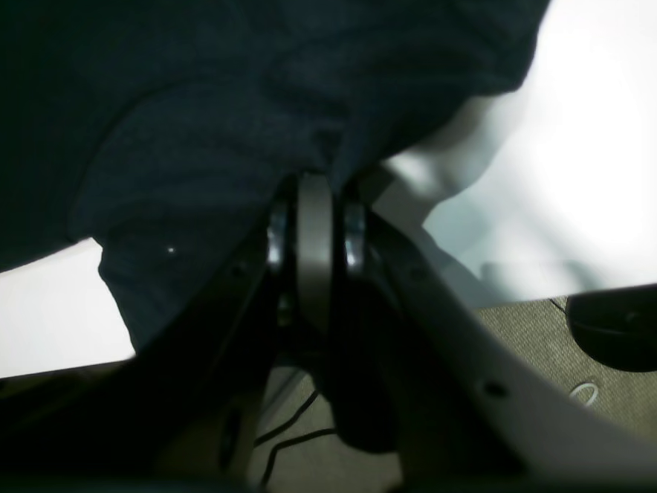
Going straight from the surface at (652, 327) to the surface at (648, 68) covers 860 millimeters.
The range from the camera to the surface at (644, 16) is 129 millimeters.
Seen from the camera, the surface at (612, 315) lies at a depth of 805 millimeters.
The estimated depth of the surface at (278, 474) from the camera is 1218 millimeters.
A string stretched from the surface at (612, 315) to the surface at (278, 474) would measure 984 millimeters.
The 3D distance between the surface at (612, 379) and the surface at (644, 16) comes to 936 millimeters.
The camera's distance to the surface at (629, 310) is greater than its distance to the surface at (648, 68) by 659 millimeters.
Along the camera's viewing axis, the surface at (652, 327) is 786 millimeters out.
